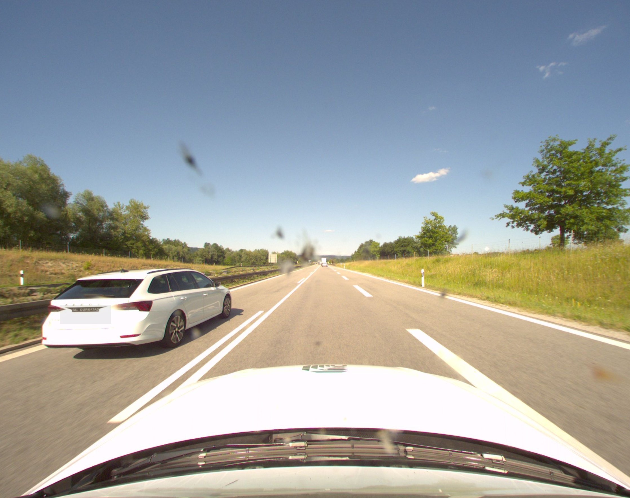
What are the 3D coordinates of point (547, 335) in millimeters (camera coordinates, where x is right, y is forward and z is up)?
(4650, 5292, -1711)

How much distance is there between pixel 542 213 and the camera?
20707 millimetres

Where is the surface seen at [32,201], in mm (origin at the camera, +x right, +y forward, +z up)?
(-39051, 39192, 6393)

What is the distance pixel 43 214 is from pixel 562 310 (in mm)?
53431

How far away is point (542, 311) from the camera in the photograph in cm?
786

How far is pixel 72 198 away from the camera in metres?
54.8

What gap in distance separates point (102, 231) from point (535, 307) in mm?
70519

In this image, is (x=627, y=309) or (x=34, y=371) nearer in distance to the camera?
(x=34, y=371)

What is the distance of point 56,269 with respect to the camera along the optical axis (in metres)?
26.9

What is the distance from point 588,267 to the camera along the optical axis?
11.7 meters

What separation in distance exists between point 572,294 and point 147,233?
242ft

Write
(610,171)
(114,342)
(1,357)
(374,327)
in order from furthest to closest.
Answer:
(610,171)
(374,327)
(114,342)
(1,357)

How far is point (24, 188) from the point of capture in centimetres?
3705

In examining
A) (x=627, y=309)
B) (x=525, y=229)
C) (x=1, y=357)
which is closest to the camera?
(x=1, y=357)

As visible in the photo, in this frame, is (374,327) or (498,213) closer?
(374,327)

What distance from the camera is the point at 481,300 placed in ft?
33.9

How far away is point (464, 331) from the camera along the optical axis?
575 cm

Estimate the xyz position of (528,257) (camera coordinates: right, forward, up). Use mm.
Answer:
(13870, 17442, -549)

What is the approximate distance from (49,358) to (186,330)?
275 centimetres

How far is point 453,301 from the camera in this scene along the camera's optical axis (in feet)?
33.0

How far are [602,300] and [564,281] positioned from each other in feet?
9.02

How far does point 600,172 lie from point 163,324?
25.9 metres

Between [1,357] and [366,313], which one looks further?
[366,313]
